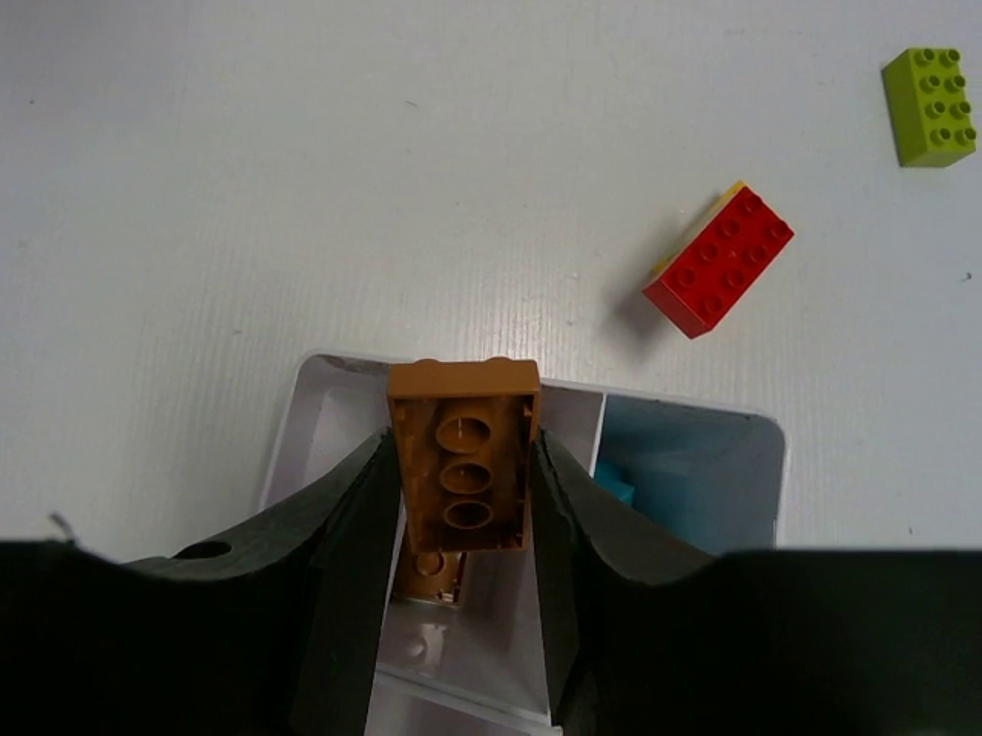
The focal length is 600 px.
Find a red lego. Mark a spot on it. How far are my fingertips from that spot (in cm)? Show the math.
Where the fingertips would meet: pixel (465, 443), depth ≈ 14.9 cm
Red lego: pixel (697, 287), depth ≈ 25.4 cm
Ahead = object depth − fingertip depth = 25.4 − 14.9 = 10.5 cm
Right of the fingertips ≈ 9.3 cm
Down from the fingertips ≈ -5.4 cm
Distance = √(ahead² + right² + down²) = √(10.5² + 9.3² + (-5.4)²) = 15.0 cm
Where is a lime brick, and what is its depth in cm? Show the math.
Location: (922, 80)
Edge pixels: (918, 48), (941, 166)
Span in the image = √((941 − 918)² + (166 − 48)²) = 120 px
Actual span ≈ 6.7 cm
Distance from the camera = focal length × actual span / span in the image = 600 × 6.7 / 120 = 33.5 cm
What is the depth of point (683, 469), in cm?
21.1
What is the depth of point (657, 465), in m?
0.231
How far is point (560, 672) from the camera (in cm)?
8.3
